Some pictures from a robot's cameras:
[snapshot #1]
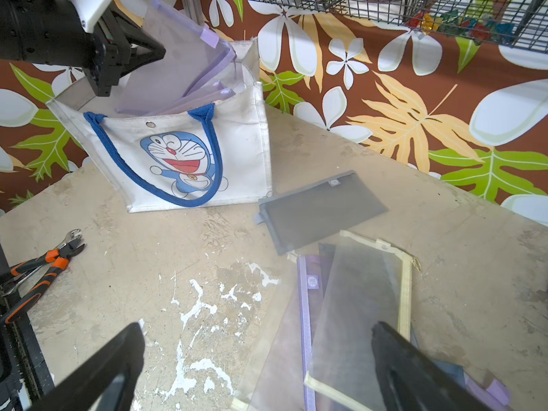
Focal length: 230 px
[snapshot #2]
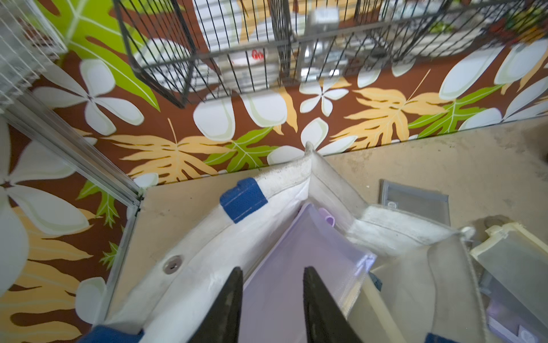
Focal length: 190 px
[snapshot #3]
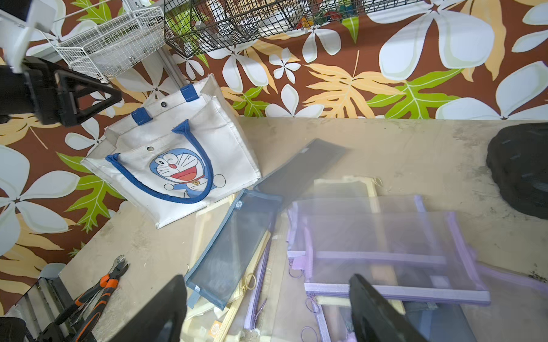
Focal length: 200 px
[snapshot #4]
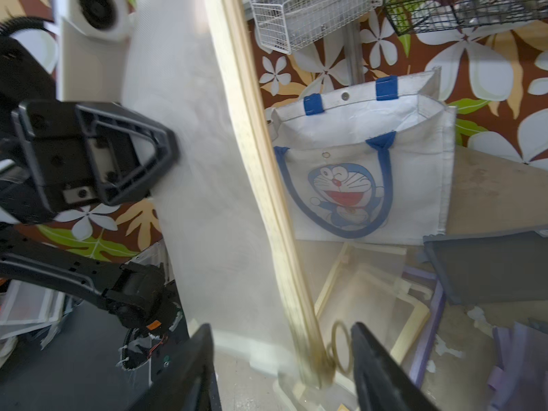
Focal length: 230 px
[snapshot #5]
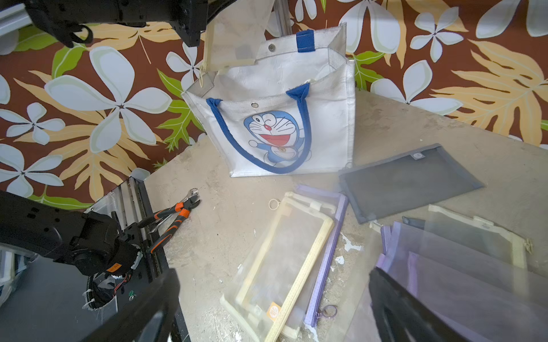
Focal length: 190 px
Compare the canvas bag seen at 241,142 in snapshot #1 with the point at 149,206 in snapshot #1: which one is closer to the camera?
The canvas bag seen at 241,142 in snapshot #1

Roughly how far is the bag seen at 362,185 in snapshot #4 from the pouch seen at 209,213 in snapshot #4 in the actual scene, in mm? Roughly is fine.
293 mm

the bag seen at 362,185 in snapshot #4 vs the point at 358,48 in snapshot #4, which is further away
The point at 358,48 in snapshot #4

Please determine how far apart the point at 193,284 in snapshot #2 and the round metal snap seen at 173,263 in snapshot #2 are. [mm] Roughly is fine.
44 mm

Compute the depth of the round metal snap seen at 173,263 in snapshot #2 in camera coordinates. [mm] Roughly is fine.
156 mm

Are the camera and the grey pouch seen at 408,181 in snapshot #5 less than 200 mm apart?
No

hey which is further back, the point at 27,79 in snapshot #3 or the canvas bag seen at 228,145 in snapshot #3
The canvas bag seen at 228,145 in snapshot #3

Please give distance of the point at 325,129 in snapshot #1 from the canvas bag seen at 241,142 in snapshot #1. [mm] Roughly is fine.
347 mm

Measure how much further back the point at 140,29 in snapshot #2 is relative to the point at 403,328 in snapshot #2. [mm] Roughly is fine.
112 mm

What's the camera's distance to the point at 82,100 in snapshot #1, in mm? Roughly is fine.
335 mm

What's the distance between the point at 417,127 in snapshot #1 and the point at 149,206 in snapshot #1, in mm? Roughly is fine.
586 mm

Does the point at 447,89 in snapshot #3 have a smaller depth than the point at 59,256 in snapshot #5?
No

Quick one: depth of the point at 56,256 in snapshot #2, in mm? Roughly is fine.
327 mm

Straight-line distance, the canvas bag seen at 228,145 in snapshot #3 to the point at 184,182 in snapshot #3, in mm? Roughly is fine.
147 mm

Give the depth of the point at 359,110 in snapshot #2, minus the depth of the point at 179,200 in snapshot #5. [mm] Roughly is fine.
-119 mm

